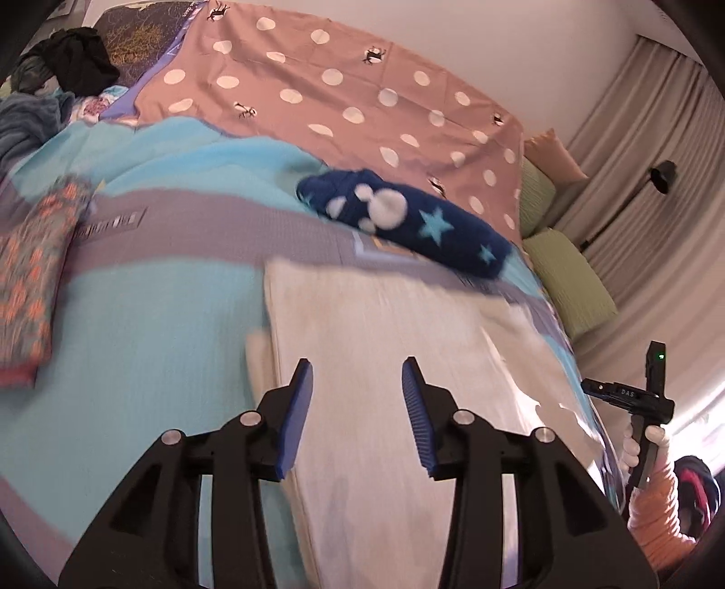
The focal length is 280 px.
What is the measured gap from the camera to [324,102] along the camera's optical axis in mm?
677

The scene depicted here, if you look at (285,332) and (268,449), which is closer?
(268,449)

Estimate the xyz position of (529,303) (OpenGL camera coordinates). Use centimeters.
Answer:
(38.0, -1.9, -54.2)

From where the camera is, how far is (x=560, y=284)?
95.3 centimetres

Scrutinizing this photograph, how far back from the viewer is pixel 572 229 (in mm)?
1151

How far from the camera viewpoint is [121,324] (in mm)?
159

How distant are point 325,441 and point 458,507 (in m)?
0.127

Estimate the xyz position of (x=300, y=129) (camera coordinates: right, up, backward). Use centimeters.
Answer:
(-14.0, 39.4, -57.0)

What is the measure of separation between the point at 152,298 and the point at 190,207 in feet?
0.472

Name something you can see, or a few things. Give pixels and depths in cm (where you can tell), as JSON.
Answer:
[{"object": "patterned orange-and-teal cloth", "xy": [32, 272]}, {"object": "cream garment", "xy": [390, 345], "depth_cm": 24.5}, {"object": "brown polka-dot sheet", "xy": [345, 104], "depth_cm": 70.4}]

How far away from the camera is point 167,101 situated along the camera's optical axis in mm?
469

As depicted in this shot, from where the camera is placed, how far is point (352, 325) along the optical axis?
0.238 metres

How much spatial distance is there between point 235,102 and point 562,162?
141.0cm

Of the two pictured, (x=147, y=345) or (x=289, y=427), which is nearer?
(x=289, y=427)

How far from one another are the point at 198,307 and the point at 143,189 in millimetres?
252

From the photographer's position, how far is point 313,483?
5.28 inches

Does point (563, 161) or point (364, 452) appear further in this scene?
point (563, 161)

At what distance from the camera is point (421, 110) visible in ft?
2.670
